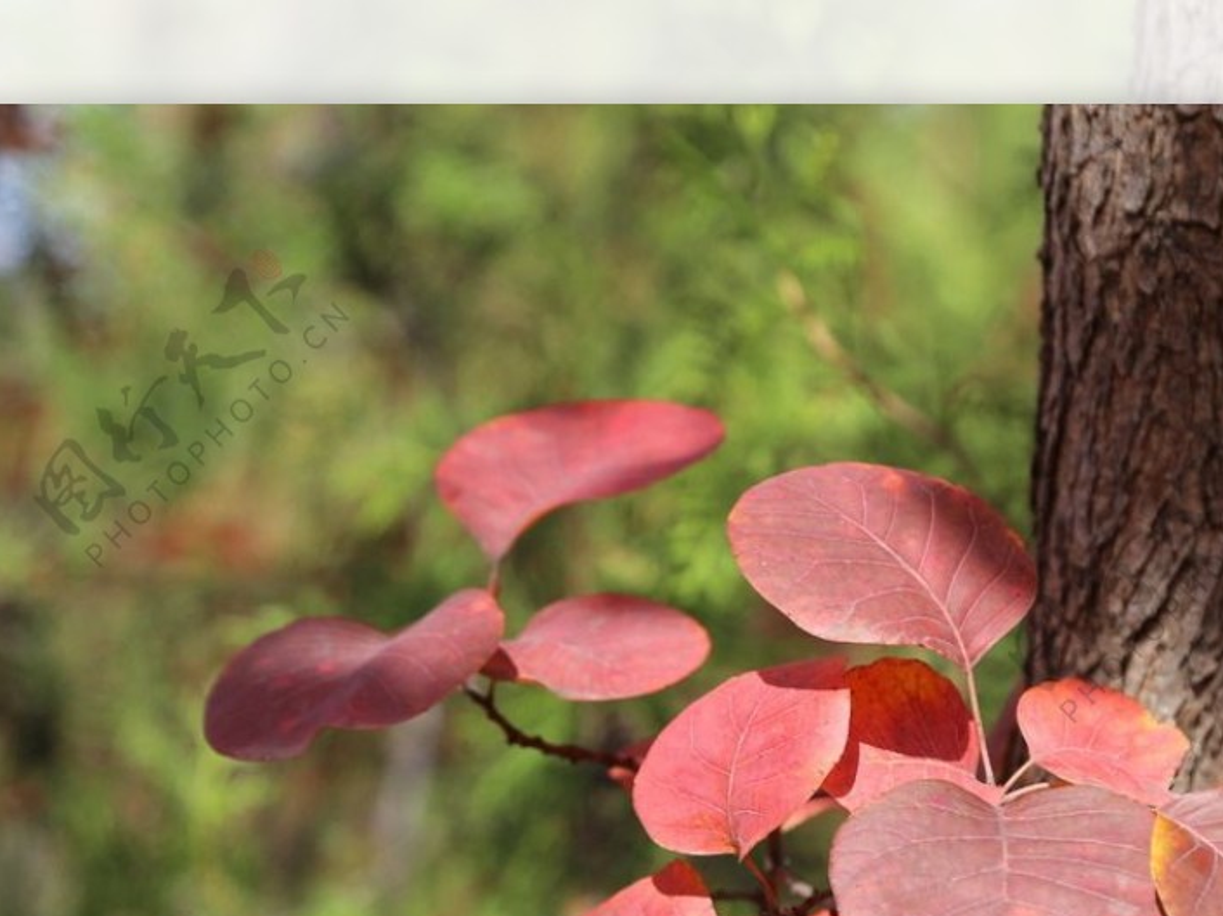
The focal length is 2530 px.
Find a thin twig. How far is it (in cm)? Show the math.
Position in the image: (541, 741)
Edge pixels: (465, 695), (636, 769)
Size in the image = √((636 − 465)² + (769 − 695)²) = 186 px
Actual size ≈ 3.9 cm
Distance = focal length × actual size / size in the image = 2530 × 3.9 / 186 = 53.0 cm
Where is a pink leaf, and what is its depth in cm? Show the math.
Position in the image: (995, 889)
Edge pixels: (837, 894), (1149, 889)
Size in the image = √((1149 − 837)² + (894 − 889)²) = 312 px
Actual size ≈ 5.2 cm
Distance = focal length × actual size / size in the image = 2530 × 5.2 / 312 = 42.2 cm
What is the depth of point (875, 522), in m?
0.48
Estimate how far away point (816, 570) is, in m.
0.47
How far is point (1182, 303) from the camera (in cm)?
52.4
